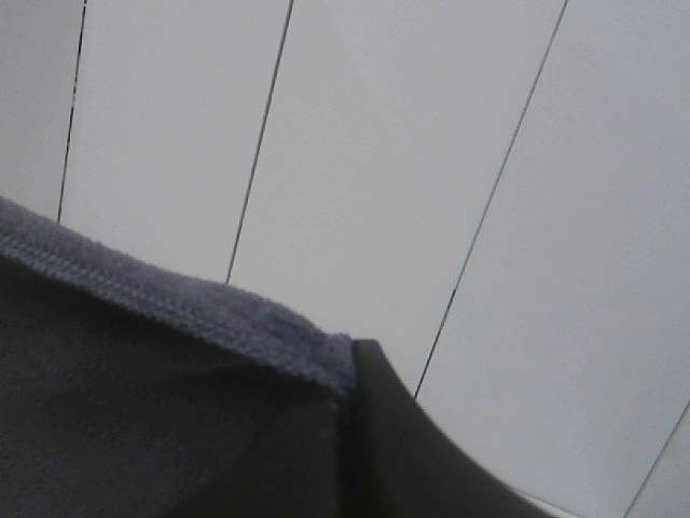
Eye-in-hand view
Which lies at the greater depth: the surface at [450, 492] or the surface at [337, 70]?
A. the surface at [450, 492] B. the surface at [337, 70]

B.

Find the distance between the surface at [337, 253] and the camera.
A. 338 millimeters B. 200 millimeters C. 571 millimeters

C.

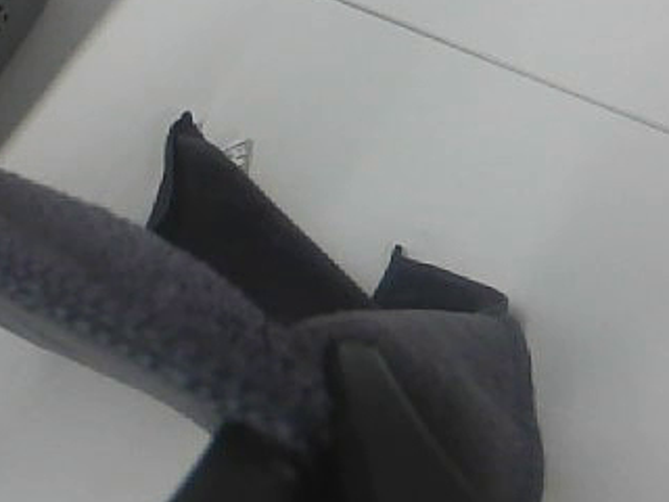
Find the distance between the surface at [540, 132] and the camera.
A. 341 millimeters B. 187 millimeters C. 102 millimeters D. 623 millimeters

D.

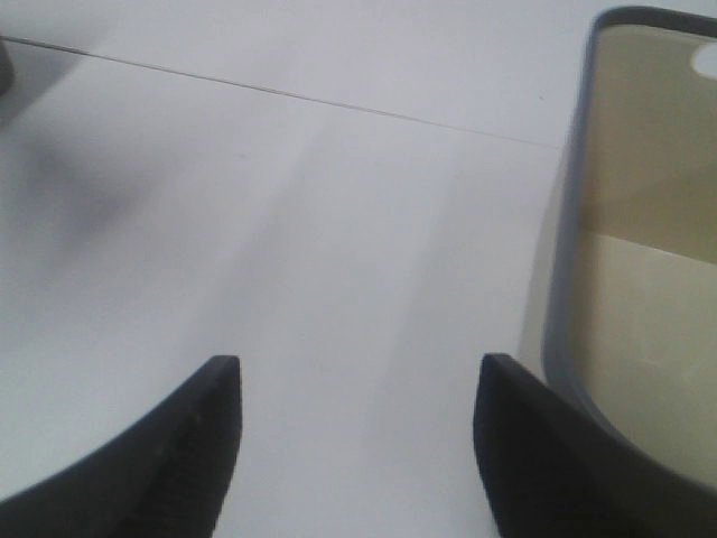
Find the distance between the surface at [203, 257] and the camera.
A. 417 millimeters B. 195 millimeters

A.

